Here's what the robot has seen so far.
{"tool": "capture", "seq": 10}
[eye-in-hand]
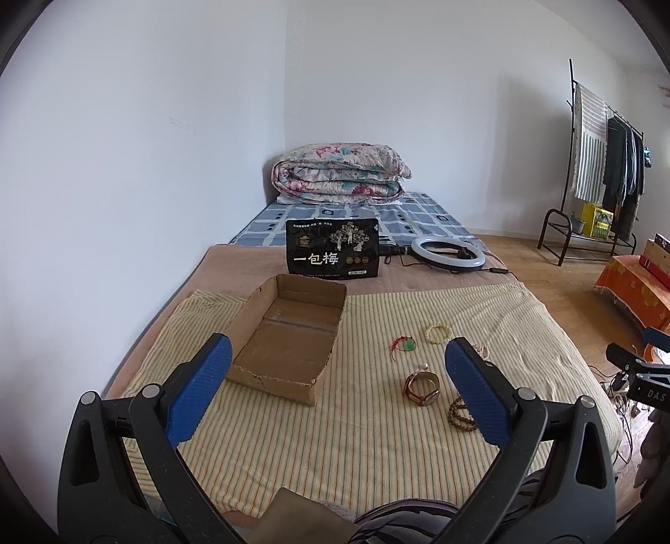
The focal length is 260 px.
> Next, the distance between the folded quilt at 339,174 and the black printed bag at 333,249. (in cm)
Straight line: 79.8 centimeters.
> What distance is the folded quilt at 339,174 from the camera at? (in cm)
That's 131.7 centimeters.
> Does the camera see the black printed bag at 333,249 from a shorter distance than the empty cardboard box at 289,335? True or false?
false
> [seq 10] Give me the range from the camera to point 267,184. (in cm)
About 138.2 centimeters from the camera.
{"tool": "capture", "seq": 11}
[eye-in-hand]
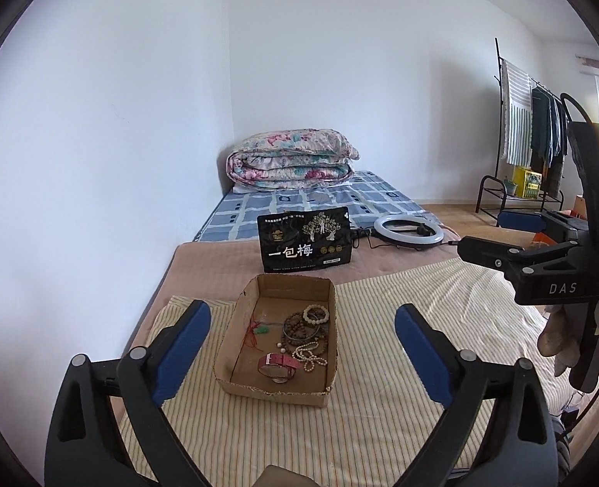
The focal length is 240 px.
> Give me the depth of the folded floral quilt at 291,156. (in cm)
Approximately 124.6 centimeters.
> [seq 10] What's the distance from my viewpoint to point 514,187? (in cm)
Roughly 171.4 centimeters.
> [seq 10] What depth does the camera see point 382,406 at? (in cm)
33.9 centimeters, roughly.
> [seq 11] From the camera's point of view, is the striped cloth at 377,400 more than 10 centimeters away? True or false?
true
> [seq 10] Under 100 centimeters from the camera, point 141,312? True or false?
true
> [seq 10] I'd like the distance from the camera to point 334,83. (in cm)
Roughly 146.3 centimeters from the viewpoint.
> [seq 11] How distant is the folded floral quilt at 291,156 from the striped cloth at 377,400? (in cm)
120.1 centimeters
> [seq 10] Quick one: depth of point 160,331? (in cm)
Somewhere near 45.0 centimeters.
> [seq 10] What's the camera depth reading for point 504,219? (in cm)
The depth is 185.4 centimeters.
